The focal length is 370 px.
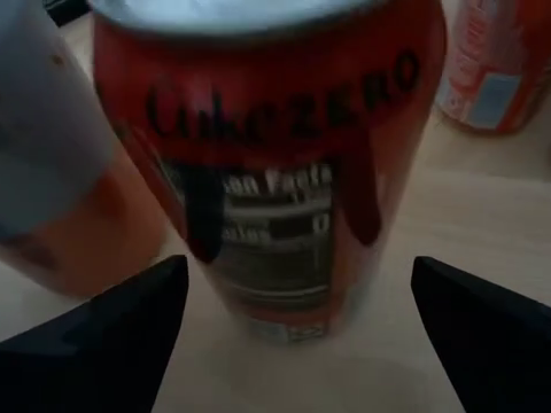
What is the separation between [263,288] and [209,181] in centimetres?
4.3

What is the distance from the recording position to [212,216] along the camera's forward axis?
0.069 meters

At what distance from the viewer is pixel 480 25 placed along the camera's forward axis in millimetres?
195

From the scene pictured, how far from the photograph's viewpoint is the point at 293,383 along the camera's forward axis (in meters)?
0.140

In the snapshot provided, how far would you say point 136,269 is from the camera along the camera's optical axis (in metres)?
0.167

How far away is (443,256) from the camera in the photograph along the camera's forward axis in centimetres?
15.9

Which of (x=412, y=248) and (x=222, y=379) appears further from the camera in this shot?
(x=412, y=248)

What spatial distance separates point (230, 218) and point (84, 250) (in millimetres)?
95

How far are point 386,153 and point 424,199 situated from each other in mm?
125

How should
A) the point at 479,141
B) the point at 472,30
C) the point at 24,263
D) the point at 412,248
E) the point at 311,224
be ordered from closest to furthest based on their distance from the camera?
the point at 311,224 < the point at 24,263 < the point at 412,248 < the point at 472,30 < the point at 479,141

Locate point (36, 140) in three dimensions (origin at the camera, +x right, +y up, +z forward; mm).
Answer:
(-65, 18, 99)

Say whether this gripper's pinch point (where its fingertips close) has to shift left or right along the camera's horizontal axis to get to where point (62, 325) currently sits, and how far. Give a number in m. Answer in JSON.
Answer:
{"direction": "left", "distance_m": 0.046}

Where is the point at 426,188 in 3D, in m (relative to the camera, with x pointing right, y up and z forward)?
(0.072, 0.008, 0.178)

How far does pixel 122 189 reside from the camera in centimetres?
13.8

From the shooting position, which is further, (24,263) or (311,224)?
(24,263)

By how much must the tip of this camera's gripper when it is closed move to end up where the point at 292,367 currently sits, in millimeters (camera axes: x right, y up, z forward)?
(-2, -42, 33)

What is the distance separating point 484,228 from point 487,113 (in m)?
0.099

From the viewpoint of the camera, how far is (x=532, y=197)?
0.554 ft

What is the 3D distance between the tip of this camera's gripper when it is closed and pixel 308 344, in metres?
0.051

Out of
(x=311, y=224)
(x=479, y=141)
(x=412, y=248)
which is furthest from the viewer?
(x=479, y=141)

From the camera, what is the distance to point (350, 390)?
0.136 meters

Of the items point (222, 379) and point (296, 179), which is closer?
point (296, 179)

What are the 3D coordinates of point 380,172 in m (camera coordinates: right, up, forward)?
(0.018, 0.006, 0.066)

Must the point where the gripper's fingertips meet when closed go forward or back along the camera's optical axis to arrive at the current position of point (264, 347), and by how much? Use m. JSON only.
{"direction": "forward", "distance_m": 0.038}

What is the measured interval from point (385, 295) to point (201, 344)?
7.8 centimetres

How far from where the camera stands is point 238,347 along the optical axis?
14.9cm

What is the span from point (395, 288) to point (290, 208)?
0.107 metres
